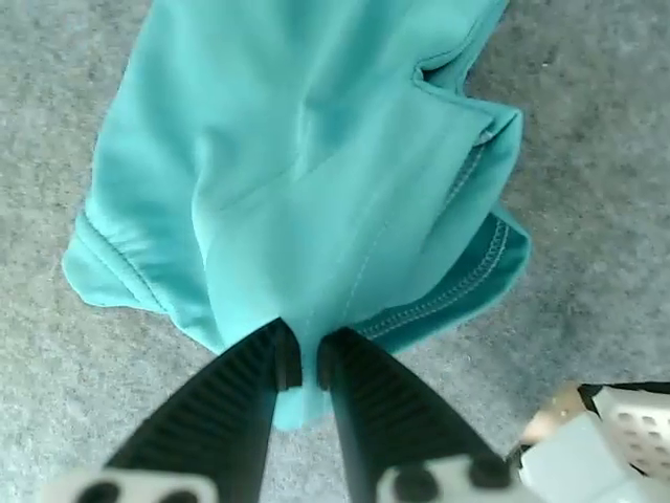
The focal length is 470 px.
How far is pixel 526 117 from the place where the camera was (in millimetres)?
206

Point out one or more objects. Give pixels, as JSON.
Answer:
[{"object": "teal shirt", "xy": [314, 190]}]

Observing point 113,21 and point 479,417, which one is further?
point 479,417

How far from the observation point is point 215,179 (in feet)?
0.632

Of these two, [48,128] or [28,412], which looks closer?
[48,128]

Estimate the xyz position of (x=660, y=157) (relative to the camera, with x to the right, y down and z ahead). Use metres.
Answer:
(0.140, -0.041, 0.203)

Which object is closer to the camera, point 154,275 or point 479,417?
point 154,275

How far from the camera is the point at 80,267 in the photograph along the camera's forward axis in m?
0.227

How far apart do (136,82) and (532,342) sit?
214 millimetres

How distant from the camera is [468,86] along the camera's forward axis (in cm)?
20.6

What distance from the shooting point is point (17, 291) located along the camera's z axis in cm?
26.8

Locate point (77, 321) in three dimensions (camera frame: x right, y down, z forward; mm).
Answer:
(-144, 38, 267)

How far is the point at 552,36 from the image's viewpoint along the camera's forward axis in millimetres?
196

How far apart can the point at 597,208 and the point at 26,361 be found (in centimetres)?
31.8

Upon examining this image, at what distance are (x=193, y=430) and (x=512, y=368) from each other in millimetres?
189

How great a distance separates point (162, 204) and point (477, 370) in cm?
17.1

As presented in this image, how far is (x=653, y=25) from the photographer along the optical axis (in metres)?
0.190

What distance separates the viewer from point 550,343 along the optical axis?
0.230m
